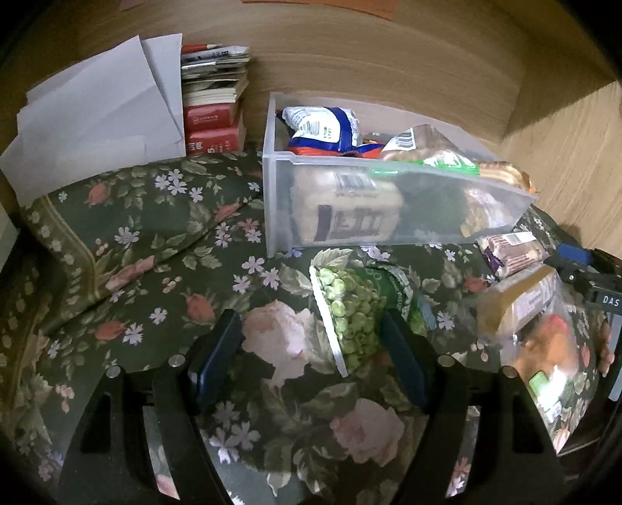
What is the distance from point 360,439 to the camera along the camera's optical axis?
81mm

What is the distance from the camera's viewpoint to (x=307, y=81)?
0.268 metres

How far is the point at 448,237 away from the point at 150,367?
0.229m

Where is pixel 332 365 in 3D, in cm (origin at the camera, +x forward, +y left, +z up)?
(11.2, -1.1, -5.8)

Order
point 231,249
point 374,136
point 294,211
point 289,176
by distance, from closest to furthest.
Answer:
point 289,176
point 294,211
point 231,249
point 374,136

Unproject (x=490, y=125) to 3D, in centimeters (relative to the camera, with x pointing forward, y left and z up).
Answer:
(32.9, -36.0, 25.4)

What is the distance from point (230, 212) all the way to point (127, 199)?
0.093 m

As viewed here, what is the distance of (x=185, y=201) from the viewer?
0.168 m

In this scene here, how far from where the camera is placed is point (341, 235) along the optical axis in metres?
0.164

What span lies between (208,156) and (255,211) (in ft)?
0.245

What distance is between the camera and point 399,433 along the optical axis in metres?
0.083

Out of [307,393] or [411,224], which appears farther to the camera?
[411,224]

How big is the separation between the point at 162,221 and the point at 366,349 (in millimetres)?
171

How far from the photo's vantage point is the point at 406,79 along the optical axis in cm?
27.1

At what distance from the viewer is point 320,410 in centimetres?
9.2

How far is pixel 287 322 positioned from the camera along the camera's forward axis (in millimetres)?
129

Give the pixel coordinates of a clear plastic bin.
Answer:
(280, 202)

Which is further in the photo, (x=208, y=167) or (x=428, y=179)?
(x=208, y=167)
